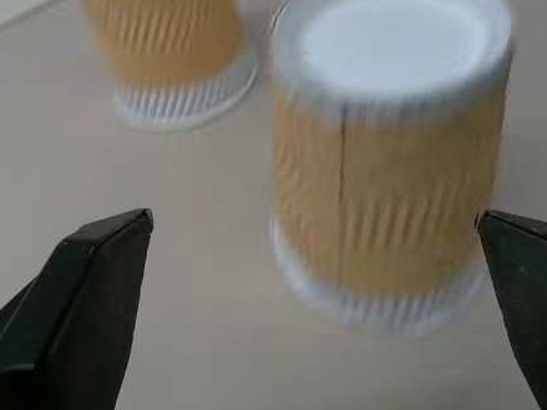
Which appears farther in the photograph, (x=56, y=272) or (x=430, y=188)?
(x=430, y=188)

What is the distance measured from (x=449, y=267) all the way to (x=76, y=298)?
10.5cm

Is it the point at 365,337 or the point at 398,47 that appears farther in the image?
the point at 365,337

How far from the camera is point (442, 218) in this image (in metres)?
0.12

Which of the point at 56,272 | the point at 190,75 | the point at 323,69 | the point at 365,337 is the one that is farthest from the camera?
the point at 190,75

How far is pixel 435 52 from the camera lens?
10.5 centimetres

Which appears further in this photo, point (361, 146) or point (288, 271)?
point (288, 271)

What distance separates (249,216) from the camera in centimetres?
17.3

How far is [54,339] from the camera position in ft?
0.20

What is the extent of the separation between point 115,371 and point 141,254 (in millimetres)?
24

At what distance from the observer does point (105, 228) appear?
3.32 inches

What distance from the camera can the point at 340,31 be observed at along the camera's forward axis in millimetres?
115

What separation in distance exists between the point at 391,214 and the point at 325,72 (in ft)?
0.13

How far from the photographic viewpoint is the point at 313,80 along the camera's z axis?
106mm

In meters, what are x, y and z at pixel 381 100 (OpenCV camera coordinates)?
(0.022, -0.021, 0.100)

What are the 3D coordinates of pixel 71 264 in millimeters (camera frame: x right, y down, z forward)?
(-29, 9, 71)

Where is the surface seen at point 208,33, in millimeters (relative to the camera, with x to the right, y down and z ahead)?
(-26, -69, 195)

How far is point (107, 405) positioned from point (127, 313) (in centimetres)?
1.6

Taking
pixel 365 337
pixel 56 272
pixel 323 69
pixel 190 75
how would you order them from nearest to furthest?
pixel 56 272, pixel 323 69, pixel 365 337, pixel 190 75

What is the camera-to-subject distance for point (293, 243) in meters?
0.15

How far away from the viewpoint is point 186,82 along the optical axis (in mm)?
201

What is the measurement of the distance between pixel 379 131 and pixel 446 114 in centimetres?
1.4
